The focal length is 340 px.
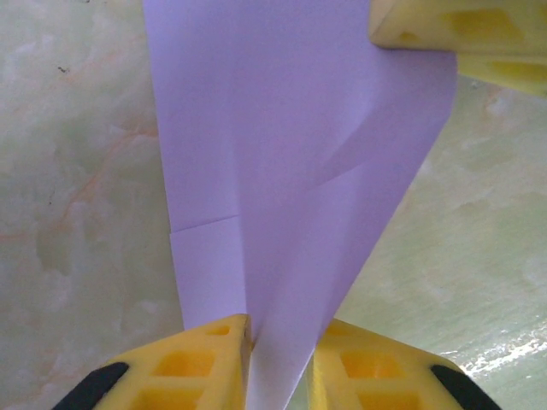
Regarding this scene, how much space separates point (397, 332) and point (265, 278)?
0.05 metres

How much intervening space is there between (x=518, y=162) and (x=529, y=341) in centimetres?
5.5

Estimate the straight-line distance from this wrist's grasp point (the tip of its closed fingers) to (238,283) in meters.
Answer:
0.02

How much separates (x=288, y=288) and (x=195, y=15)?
0.340 ft

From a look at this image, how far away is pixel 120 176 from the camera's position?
4.97 inches

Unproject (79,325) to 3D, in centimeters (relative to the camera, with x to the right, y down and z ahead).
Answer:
(-7.2, 4.5, 12.2)

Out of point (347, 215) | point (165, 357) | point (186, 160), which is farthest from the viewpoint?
point (186, 160)

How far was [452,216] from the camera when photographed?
10.8 centimetres

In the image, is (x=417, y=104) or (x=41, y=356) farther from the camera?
(x=41, y=356)

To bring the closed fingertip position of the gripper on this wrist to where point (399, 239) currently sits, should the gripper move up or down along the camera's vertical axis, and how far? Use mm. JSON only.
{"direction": "up", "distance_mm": 18}

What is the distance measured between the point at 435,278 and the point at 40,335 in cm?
14.2

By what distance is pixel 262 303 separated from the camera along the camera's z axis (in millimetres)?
100

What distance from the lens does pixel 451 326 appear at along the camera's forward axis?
0.10 metres

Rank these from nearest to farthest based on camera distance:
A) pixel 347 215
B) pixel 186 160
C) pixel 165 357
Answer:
pixel 165 357
pixel 347 215
pixel 186 160

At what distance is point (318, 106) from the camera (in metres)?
0.11

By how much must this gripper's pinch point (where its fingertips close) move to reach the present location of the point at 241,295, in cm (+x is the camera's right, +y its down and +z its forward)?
(-1.2, 0.0, 1.5)

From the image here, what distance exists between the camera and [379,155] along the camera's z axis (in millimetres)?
101

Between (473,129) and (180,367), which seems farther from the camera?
(473,129)

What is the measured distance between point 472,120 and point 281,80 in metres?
0.07

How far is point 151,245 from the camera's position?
0.399ft

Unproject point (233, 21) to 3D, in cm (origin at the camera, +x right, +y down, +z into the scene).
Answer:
(-1.4, -6.6, 12.0)

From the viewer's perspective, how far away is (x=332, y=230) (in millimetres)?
97

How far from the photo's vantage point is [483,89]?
110 millimetres

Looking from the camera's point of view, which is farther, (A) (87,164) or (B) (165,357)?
(A) (87,164)

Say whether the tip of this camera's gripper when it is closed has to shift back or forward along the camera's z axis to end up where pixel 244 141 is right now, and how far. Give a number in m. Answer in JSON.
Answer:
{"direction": "forward", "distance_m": 0.020}

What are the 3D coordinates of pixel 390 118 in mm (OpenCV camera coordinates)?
(36, -27, 103)
